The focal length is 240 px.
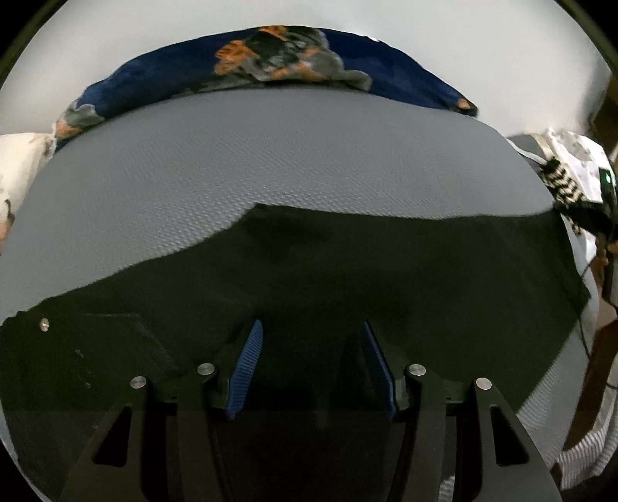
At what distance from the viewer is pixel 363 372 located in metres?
0.12

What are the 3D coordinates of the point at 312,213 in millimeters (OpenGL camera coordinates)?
(3, 37, -186)

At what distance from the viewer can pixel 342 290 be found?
155 millimetres

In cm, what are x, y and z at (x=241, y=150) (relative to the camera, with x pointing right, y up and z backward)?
(-7.4, 12.1, -23.4)

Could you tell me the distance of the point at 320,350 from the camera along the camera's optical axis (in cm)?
13.0

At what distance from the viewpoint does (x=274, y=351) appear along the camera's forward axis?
0.415ft

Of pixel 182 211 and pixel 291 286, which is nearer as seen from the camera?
pixel 291 286

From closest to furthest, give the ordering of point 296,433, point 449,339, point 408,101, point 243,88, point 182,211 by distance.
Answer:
point 296,433 < point 449,339 < point 182,211 < point 243,88 < point 408,101

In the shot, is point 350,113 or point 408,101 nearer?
point 350,113

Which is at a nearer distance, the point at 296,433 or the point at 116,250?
the point at 296,433

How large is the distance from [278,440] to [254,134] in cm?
29.5

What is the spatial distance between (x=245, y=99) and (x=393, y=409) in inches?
16.33

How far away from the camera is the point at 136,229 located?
17.0 cm

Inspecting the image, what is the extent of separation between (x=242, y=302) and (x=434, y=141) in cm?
37.1

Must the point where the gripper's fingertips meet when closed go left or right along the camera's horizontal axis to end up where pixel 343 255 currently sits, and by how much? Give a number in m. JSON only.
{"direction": "right", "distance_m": 0.024}

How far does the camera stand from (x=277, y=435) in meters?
0.10

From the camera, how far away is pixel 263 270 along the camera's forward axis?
0.508 ft

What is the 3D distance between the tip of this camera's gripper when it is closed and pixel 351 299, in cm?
3.7

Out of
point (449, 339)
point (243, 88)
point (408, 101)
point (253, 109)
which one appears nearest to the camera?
point (449, 339)

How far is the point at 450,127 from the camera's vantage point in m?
0.37

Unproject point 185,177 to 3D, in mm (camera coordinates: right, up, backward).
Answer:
(-125, 83, -206)

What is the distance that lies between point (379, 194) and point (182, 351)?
214 millimetres

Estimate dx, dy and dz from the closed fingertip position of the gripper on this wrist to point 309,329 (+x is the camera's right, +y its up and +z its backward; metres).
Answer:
(0.001, -0.006, -0.006)

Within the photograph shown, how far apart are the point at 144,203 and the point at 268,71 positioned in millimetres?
315

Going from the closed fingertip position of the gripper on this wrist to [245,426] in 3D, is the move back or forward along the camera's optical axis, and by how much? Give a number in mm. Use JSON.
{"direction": "back", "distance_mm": 31}

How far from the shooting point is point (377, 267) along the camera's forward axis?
0.17 meters

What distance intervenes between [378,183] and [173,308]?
21.7 cm
